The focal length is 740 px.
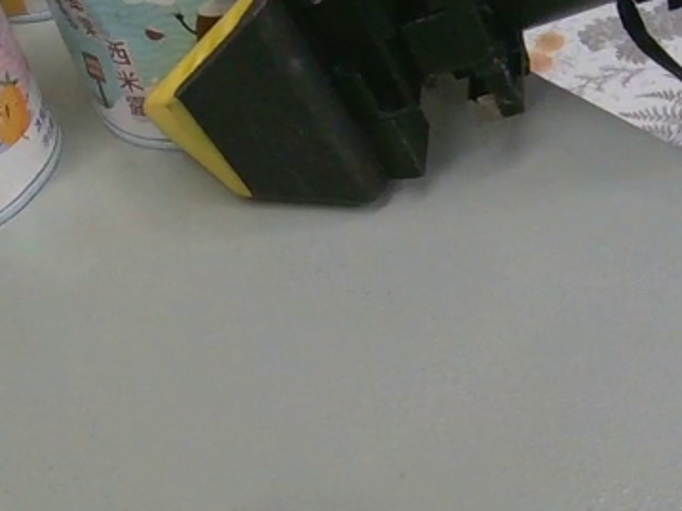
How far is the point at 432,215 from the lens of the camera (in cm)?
19.3

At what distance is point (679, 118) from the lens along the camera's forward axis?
2.310 feet

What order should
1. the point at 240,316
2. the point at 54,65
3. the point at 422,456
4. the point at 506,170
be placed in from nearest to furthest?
the point at 422,456
the point at 240,316
the point at 506,170
the point at 54,65

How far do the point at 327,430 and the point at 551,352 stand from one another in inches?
2.04

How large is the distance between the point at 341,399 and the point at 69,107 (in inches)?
5.70

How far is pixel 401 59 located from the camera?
170mm

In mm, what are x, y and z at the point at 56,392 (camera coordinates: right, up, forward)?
(-68, -33, 172)

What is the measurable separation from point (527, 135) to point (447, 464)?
0.099 meters

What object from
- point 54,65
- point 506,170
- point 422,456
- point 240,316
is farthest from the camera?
point 54,65

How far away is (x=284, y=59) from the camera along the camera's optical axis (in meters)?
0.165

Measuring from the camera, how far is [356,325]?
175mm

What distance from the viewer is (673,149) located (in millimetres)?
199

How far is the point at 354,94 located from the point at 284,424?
78 millimetres

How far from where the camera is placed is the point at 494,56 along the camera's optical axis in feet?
0.565

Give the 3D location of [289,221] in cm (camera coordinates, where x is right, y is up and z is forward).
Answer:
(-1.4, 0.9, 19.8)

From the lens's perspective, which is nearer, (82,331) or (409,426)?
(409,426)

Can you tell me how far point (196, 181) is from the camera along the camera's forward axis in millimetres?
212

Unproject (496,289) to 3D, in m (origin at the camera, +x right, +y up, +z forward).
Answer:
(0.036, -0.008, 0.177)

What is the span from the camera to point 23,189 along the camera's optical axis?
214 millimetres

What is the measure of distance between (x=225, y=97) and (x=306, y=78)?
2.1 centimetres

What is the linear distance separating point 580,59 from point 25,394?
2.355 ft

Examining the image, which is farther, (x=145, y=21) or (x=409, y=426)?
(x=145, y=21)
